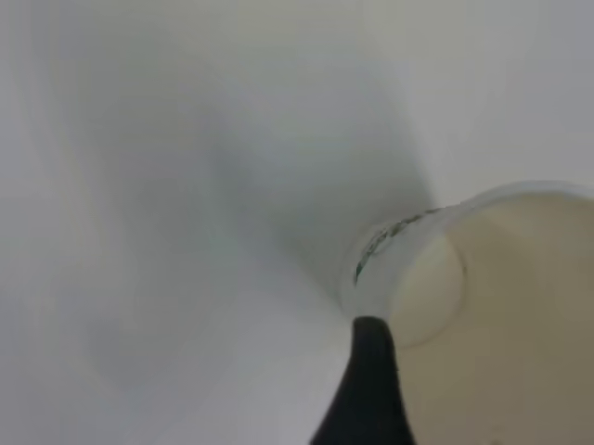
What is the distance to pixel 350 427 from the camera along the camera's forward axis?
0.274ft

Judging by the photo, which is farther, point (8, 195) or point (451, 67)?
point (451, 67)

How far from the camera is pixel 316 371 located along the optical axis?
11.06 inches

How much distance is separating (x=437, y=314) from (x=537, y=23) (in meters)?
0.15

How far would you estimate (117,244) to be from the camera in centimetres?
26.2

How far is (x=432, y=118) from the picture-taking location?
27.9 cm

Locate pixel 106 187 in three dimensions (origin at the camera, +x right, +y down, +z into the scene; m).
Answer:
(-0.089, -0.019, 0.259)

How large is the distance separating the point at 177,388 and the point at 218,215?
0.09m

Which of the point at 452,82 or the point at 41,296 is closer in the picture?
the point at 41,296

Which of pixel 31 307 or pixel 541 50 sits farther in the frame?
pixel 541 50

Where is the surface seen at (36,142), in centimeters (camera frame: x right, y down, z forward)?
(-11.7, -3.8, 25.2)

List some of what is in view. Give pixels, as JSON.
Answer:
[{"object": "cup", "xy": [501, 307]}]

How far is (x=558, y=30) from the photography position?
0.28 meters

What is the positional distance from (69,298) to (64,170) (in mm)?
58

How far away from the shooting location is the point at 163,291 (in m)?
0.27

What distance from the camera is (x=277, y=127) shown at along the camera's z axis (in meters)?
0.27

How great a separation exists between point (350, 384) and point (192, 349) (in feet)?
0.61

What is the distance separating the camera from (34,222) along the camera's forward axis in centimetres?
25.5
